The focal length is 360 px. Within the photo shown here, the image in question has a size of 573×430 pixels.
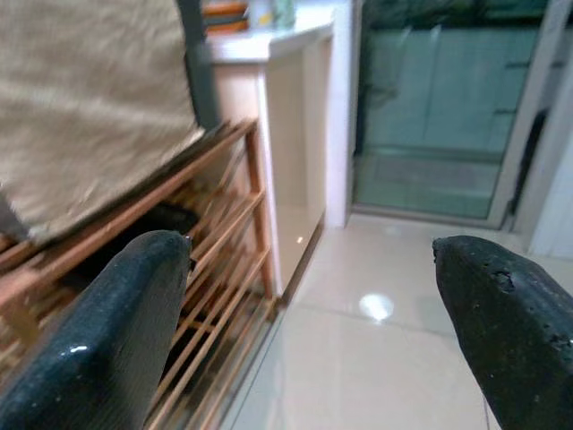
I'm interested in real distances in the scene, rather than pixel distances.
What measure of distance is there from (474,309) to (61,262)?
435mm

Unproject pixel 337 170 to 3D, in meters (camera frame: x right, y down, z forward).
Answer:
(0.175, -0.138, 1.272)

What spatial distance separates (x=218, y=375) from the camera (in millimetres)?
856

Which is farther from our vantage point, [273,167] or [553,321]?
[273,167]

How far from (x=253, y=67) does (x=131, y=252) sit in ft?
2.41

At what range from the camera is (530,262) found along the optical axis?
0.08 metres

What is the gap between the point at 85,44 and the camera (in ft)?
1.33

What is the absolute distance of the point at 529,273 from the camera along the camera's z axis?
0.235 ft

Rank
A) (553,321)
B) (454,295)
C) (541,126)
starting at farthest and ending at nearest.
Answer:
1. (541,126)
2. (454,295)
3. (553,321)

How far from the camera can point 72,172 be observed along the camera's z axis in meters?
0.41

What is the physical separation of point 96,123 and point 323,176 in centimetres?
87.5

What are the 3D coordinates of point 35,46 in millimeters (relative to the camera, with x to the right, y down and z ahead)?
(-251, -163, 361)

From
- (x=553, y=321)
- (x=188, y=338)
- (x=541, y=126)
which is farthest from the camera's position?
(x=541, y=126)

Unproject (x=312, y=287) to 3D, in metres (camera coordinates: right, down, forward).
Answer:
(0.078, 0.247, 1.173)

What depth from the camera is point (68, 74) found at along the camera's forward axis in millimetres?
394

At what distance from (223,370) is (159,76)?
686 millimetres

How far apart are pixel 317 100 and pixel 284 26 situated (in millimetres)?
220

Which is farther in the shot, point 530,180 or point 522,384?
point 530,180

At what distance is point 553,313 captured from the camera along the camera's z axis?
0.202ft

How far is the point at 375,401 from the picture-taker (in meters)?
0.85

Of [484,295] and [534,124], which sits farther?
[534,124]

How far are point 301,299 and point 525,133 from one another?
88.1cm

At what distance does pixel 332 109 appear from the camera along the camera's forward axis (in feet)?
3.83
